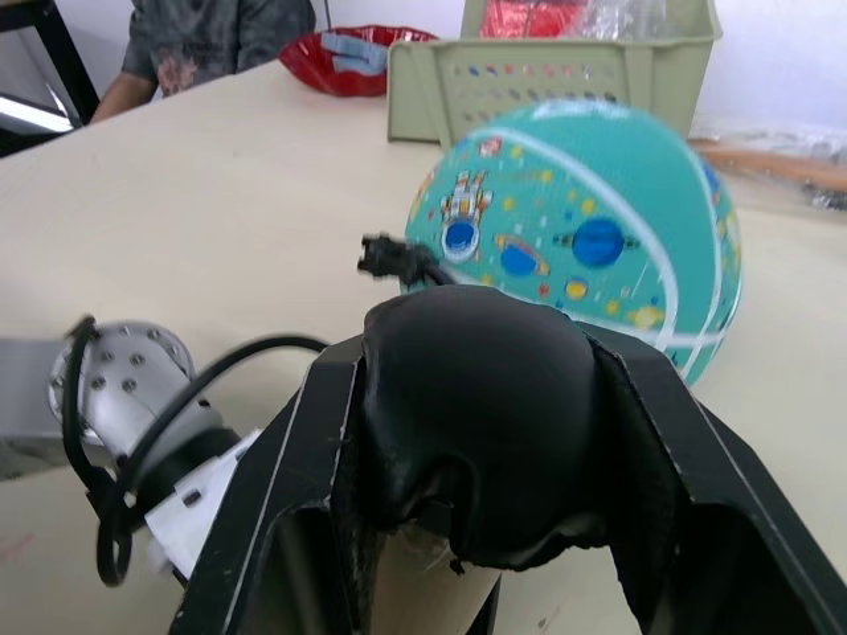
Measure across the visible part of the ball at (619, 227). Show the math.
True size ≈ 15.2 cm
Endpoints: (449, 152), (740, 280)
Apparent size = √((740 - 449)² + (280 - 152)²) = 318 px
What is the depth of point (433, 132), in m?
0.561
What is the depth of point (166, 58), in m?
1.113
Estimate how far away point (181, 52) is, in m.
1.092
